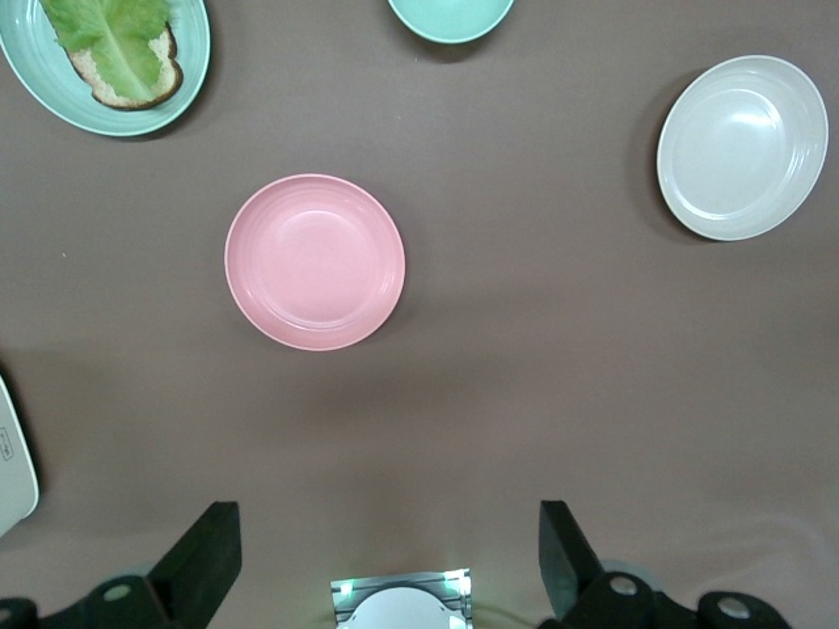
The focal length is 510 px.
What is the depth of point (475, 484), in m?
0.673
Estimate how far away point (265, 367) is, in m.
0.616
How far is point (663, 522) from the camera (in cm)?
70.7
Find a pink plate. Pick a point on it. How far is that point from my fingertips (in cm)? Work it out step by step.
Where the fingertips would meet: pixel (391, 512), depth ≈ 16.4 cm
Pink plate: pixel (316, 262), depth ≈ 58.4 cm
Forward = object depth - fingertip depth = 58.4 - 16.4 = 42.0 cm
Right of the fingertips ≈ -11.3 cm
Down from the fingertips ≈ -12.8 cm
Total distance = √(forward² + right² + down²) = √(42.0² + (-11.3)² + (-12.8)²) = 45.3 cm
